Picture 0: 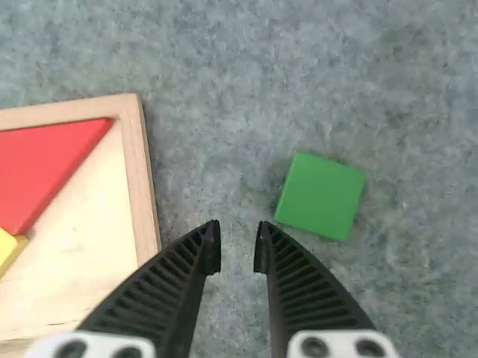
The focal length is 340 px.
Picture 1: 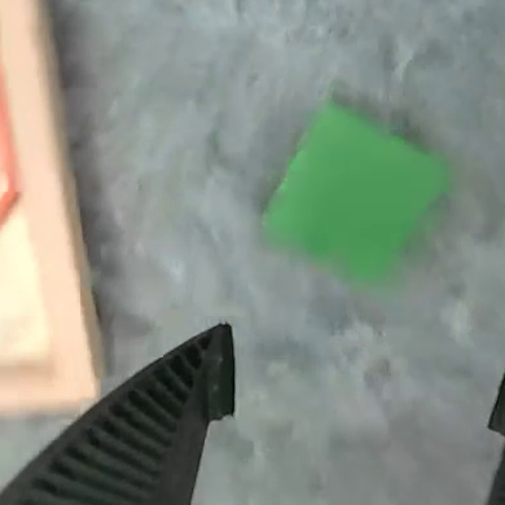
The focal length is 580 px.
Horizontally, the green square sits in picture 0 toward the right.
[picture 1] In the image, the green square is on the right.
